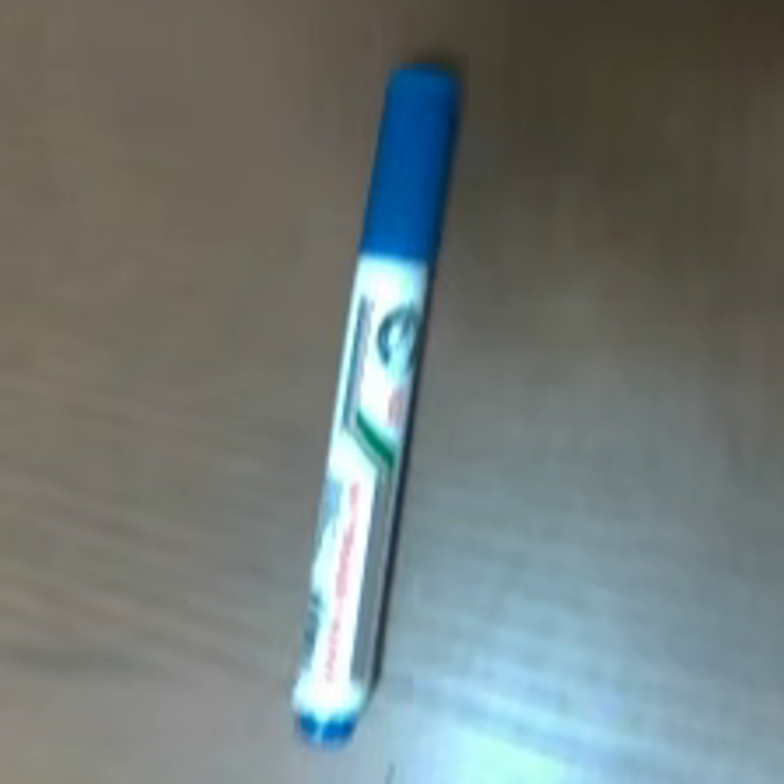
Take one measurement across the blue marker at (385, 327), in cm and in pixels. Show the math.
True size: about 14.1 cm
Edges: (323, 744), (425, 66)
Apparent size = sqrt((425 - 323)^2 + (744 - 66)^2) = 686 px
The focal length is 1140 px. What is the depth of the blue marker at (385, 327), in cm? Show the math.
Depth = focal length * true size / apparent size = 1140 * 14.1 / 686 = 23.4 cm
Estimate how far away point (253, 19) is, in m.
0.249
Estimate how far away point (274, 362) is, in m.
0.252
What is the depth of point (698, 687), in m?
0.235
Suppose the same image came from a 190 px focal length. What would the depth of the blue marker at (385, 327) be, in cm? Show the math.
Depth = focal length * true size / apparent size = 190 * 14.1 / 686 = 3.9 cm
